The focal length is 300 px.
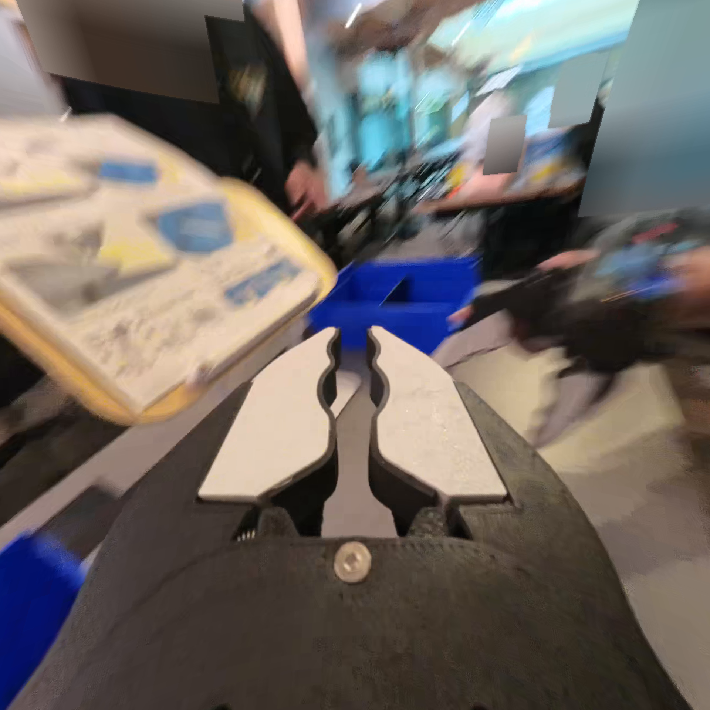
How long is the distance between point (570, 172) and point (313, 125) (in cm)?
137.7

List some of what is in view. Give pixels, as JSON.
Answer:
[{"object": "blue bin", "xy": [392, 299]}]

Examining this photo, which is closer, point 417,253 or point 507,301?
point 507,301

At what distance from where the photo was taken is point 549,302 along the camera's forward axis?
0.712 feet

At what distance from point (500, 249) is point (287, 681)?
100.54 inches

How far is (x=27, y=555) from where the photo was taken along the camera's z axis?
26.9 centimetres

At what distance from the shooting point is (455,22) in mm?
4762

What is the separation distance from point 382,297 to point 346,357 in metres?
0.21

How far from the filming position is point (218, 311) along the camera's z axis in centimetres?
34.4

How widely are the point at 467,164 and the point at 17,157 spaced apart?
1.83 meters

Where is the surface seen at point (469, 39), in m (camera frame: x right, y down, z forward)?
(1.781, -4.902, 4.621)

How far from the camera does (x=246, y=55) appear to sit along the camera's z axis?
774mm

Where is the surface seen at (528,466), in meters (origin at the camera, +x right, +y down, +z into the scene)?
(0.040, 0.026, 0.069)

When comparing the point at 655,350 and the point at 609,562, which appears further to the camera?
the point at 655,350

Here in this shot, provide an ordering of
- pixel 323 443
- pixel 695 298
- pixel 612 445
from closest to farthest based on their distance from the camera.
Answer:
pixel 323 443, pixel 695 298, pixel 612 445

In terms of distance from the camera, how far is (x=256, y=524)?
2.40 inches

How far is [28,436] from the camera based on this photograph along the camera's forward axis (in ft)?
5.43

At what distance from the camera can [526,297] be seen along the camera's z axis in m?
0.23
